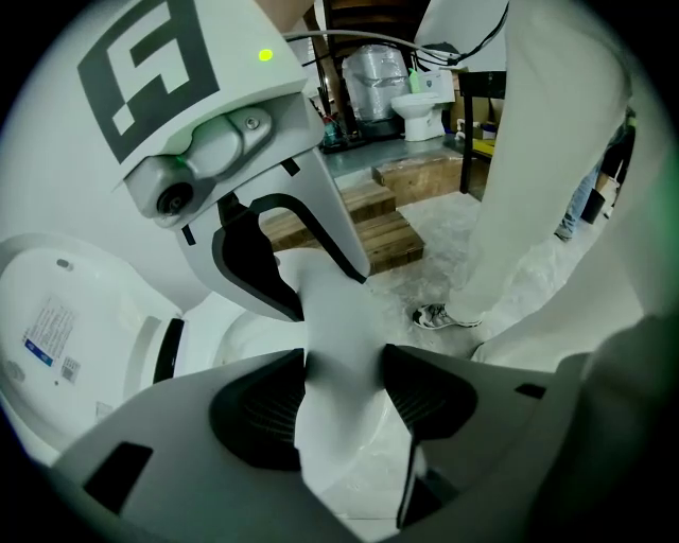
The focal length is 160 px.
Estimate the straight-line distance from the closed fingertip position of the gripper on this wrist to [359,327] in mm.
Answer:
29

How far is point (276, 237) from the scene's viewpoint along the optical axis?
99.1cm

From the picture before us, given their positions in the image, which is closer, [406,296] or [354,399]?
[354,399]

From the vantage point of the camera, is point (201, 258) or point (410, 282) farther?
point (410, 282)

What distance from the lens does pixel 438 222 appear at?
0.94 metres

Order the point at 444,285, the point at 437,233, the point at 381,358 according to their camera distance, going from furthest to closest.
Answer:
the point at 437,233, the point at 444,285, the point at 381,358

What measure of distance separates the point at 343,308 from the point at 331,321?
1.1 cm

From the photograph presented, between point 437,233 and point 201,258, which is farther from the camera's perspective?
point 437,233

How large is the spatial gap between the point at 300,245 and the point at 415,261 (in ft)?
2.31

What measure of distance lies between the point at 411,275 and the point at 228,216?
80.3 cm

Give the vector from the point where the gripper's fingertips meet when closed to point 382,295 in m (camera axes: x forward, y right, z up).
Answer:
(0.635, 0.184, -0.070)

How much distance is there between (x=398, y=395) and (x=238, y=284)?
114 mm

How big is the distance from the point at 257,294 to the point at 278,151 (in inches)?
3.39

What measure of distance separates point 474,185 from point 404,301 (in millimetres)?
1210

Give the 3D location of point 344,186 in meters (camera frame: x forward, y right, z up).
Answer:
(1.128, 0.017, 0.629)

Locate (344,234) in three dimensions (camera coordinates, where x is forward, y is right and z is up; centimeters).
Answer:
(9.2, 0.1, 2.0)

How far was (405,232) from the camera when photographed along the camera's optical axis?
0.82 m

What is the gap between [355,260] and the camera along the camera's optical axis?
10.1 cm

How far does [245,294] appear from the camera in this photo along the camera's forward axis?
3.82 inches

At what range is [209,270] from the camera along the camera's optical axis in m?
0.08

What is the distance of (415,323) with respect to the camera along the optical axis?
62.0 cm

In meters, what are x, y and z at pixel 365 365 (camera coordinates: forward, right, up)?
(0.079, 0.013, -0.052)

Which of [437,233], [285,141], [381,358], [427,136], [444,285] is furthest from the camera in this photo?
[427,136]

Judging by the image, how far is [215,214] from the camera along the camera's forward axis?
73 millimetres

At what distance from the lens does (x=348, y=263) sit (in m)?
0.10

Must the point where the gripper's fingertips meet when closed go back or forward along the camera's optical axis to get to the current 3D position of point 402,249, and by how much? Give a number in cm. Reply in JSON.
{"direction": "forward", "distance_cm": 65.3}

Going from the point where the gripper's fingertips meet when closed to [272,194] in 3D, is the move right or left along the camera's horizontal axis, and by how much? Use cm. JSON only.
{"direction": "left", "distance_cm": 4.4}
